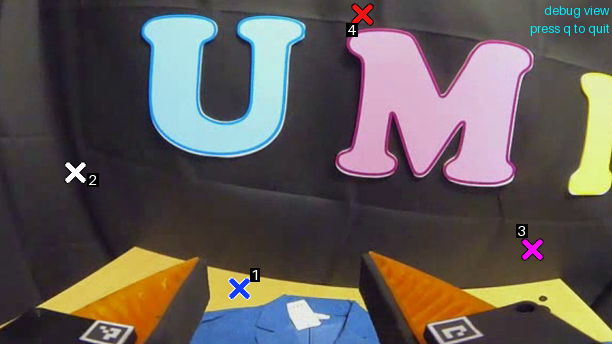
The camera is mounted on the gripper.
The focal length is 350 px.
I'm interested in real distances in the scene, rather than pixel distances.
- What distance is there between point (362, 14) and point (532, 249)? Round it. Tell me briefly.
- The estimated distance from point (532, 249) to point (362, 14) is 0.67m.
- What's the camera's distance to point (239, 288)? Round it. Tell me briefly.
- Point (239, 288) is at a depth of 0.72m.
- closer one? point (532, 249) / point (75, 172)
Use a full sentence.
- In this photo, of point (532, 249) and point (75, 172), the one closer to the camera is point (532, 249).
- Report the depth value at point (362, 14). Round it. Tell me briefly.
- Looking through the camera, point (362, 14) is about 0.56m away.
